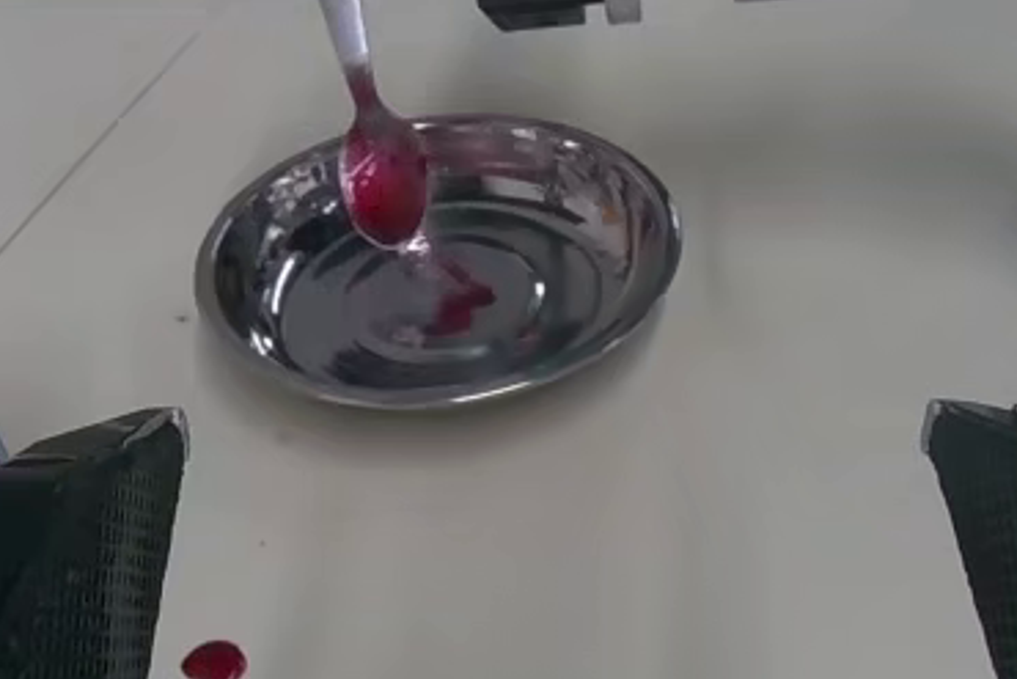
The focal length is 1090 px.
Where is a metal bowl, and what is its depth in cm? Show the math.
Position in the image: (553, 240)
Endpoints: (207, 315), (674, 211)
Apparent size = √((674 − 207)² + (315 − 211)²) = 478 px
True size ≈ 13.4 cm
Distance from the camera = focal length × true size / apparent size = 1090 × 13.4 / 478 = 30.6 cm
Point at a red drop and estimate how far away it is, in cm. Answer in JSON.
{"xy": [215, 666], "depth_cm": 24.0}
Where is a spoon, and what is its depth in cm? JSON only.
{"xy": [380, 174], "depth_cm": 32.1}
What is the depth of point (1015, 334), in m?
0.295
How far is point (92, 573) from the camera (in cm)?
7.9
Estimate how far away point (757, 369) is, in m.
0.293
